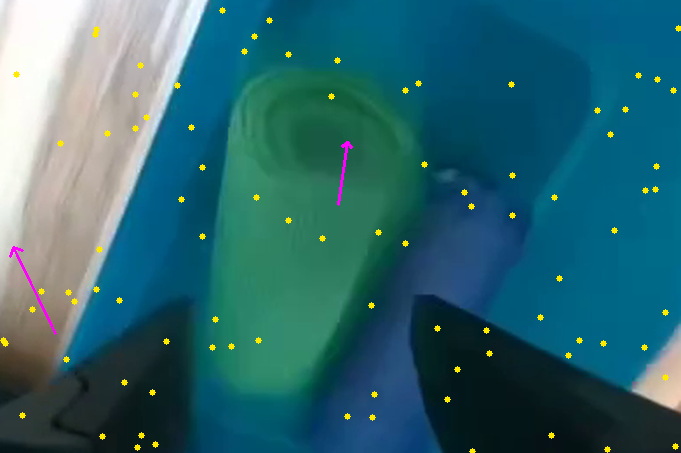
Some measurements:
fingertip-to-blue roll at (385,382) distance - 78 millimetres
